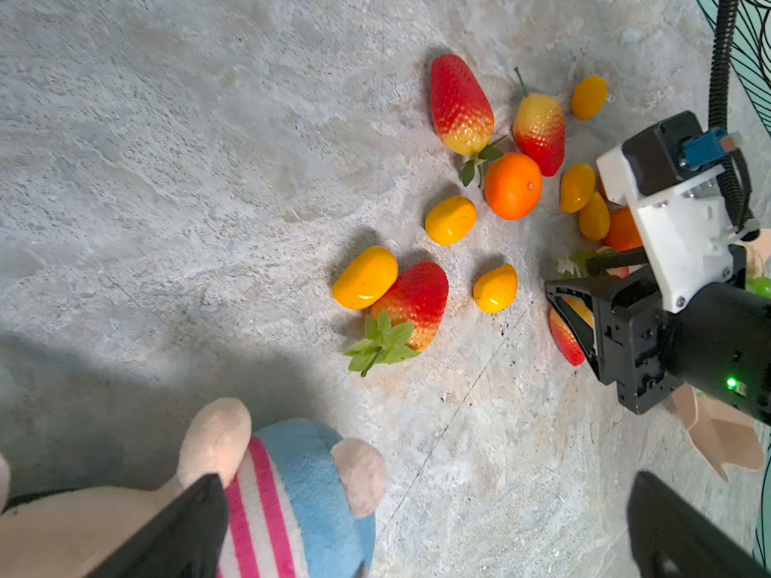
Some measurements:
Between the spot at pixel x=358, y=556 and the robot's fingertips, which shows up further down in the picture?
the spot at pixel x=358, y=556

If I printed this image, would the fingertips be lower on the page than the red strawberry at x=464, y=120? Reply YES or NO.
YES

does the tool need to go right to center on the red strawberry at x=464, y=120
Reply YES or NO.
YES

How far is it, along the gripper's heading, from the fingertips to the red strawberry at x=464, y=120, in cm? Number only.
20

